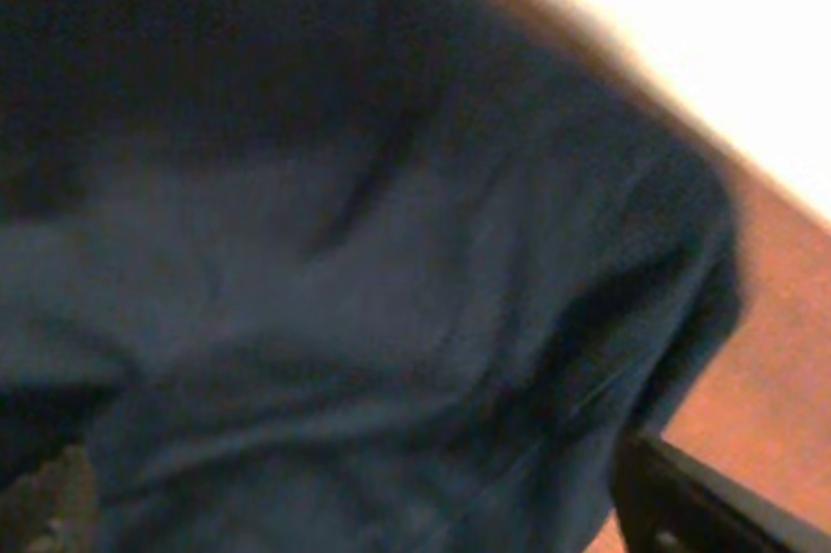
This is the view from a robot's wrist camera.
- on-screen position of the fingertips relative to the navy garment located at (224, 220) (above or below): below
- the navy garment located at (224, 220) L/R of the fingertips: left
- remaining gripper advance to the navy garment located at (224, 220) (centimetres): 10.4
